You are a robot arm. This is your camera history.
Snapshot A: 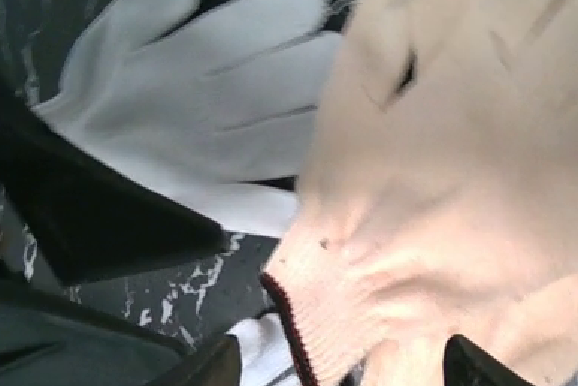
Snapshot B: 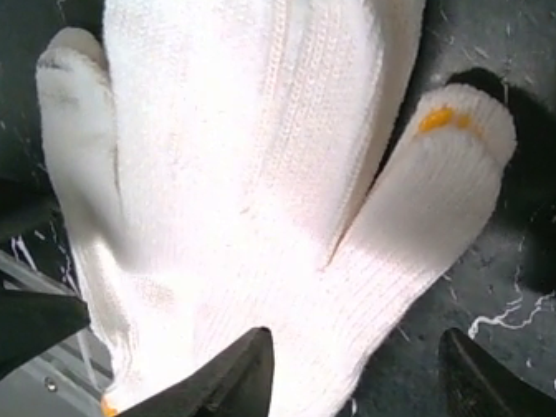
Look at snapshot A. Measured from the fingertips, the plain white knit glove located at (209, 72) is 193 millimeters away.
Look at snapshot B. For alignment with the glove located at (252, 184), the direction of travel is left.
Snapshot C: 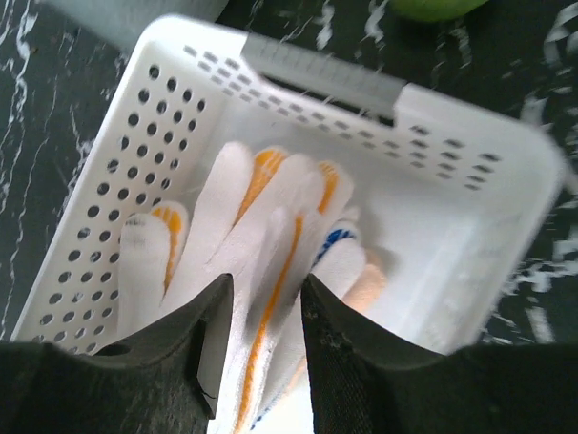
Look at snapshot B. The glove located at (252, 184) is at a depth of 174 millimeters.
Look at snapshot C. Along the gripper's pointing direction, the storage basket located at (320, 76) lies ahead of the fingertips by 73 millimeters.
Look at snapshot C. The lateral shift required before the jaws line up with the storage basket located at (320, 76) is 23 millimeters right.
